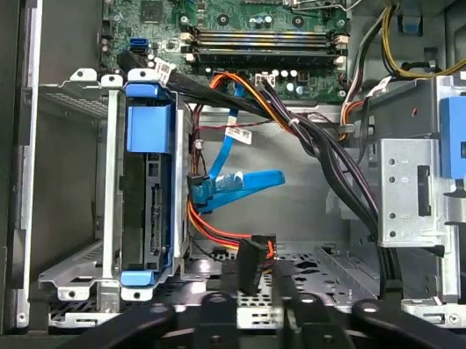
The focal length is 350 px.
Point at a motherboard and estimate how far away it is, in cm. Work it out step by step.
Location: (248, 2)
Edges: (105, 1), (347, 15)
Apparent size = √((347 - 105)² + (15 - 1)²) = 242 px
True size ≈ 24.1 cm
Depth = focal length × true size / apparent size = 350 × 24.1 / 242 = 34.9 cm
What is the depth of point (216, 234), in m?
0.25
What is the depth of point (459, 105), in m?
0.19
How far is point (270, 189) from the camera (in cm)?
35.5
